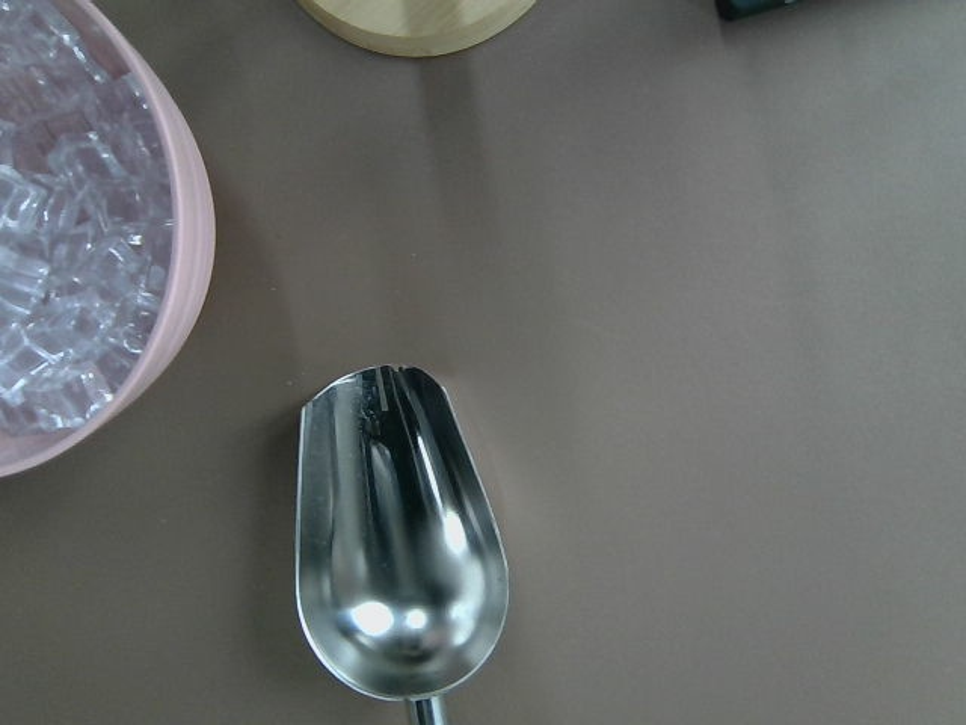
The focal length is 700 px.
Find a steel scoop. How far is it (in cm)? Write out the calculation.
Location: (400, 562)
Opposite edges: (296, 545), (500, 545)
Apparent size = 500 − 296 = 204 px
True size ≈ 9.3 cm
Depth = focal length × true size / apparent size = 700 × 9.3 / 204 = 31.9 cm
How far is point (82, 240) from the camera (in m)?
0.297
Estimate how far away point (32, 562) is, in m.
0.368
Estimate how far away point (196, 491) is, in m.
0.356
